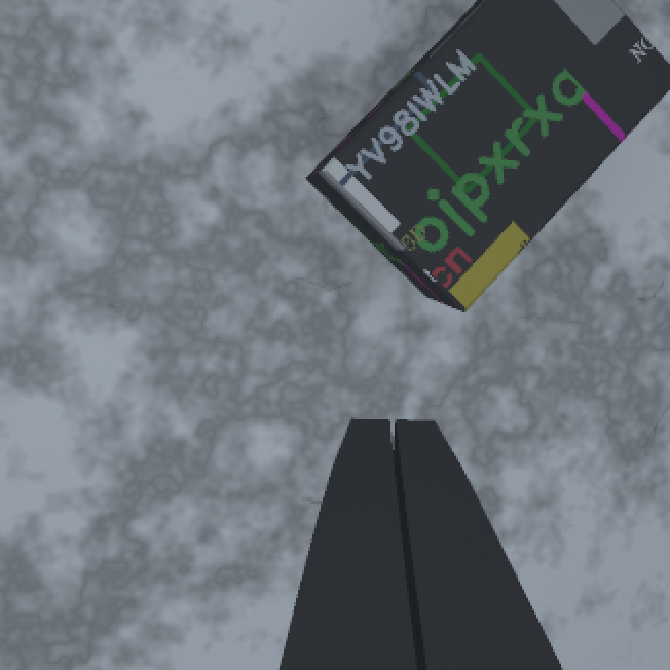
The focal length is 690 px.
The straight-line distance between the spot at pixel <547, 276> and the box at <496, 126> is two inches.
Comparing the spot at pixel <122, 315> with the spot at pixel <648, 646>, the object at greater depth is the spot at pixel <648, 646>.
The distance from the camera to the box at <496, 126> is five inches.
The spot at pixel <566, 484> has a depth from the camera of seven inches.
The distance separating the spot at pixel <42, 109> and the spot at pixel <648, 646> is roughly eight inches.
